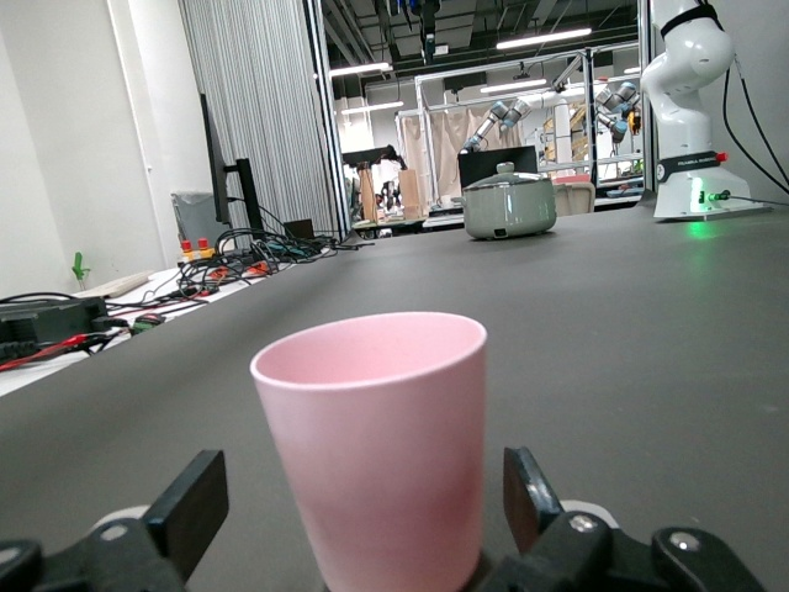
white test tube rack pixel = no white test tube rack in this image
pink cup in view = 1
